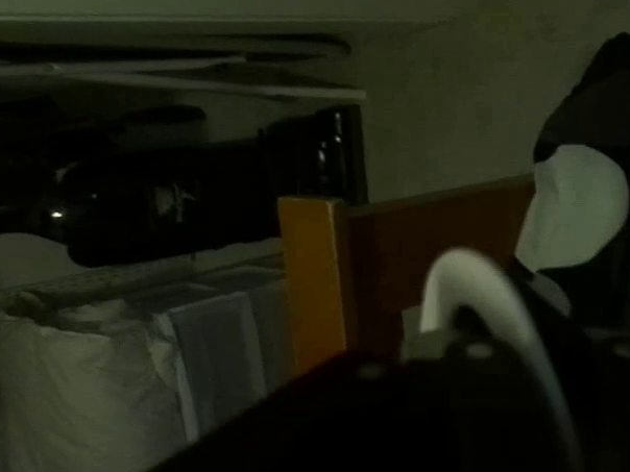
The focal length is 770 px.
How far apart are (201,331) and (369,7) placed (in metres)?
0.754

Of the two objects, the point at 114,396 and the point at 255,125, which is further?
the point at 255,125

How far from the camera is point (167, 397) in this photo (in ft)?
5.188

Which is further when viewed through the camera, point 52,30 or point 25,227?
point 25,227

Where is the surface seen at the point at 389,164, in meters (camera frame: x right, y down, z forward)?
(0.180, -0.173, 1.827)

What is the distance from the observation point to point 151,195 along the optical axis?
5.863 feet

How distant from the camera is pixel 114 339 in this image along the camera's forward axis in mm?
1522

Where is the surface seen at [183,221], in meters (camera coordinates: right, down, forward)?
(-0.313, -0.035, 1.837)

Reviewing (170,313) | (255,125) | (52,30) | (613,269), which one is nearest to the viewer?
(613,269)

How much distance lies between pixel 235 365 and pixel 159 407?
0.194m

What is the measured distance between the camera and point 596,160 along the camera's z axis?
1.919ft

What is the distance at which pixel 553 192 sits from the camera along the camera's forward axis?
59.5 centimetres

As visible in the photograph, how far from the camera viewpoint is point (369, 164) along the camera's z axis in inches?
74.42

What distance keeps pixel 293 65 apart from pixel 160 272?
0.644 meters

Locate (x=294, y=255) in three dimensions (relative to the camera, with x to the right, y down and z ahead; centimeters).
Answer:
(-1.4, 1.4, 52.2)

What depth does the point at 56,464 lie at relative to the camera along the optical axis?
156.0 centimetres

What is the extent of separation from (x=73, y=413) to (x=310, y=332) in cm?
113.3

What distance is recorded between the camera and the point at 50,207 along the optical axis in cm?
172.9

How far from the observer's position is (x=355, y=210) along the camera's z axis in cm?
51.4

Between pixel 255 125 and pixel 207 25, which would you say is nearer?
pixel 207 25

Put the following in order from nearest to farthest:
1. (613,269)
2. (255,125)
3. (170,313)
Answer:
(613,269)
(170,313)
(255,125)

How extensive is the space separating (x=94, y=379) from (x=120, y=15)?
0.707 meters

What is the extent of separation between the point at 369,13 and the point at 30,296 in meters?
0.978
